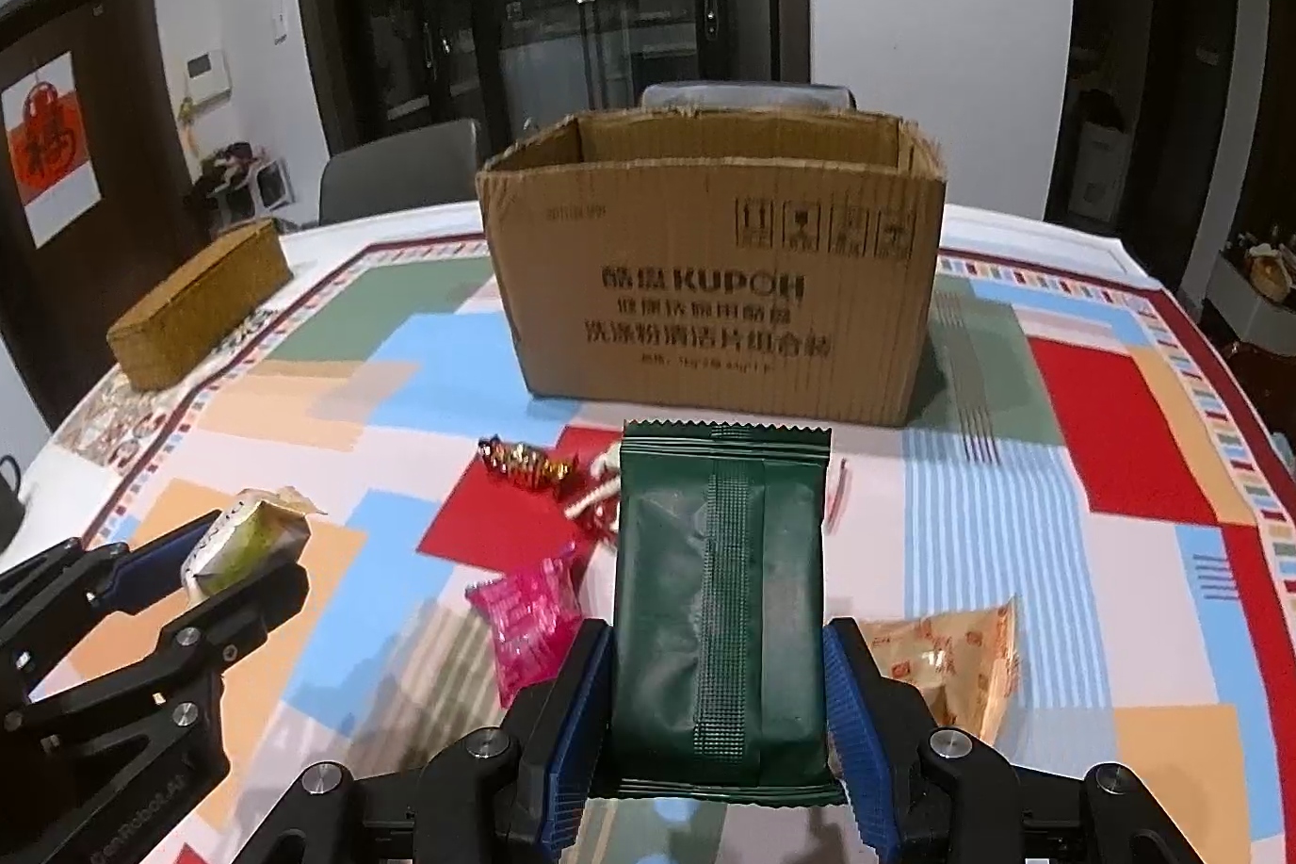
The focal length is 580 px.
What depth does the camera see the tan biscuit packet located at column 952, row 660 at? 7.0 inches
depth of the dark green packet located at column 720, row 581 4.6 inches
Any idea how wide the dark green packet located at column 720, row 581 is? 1.7 inches
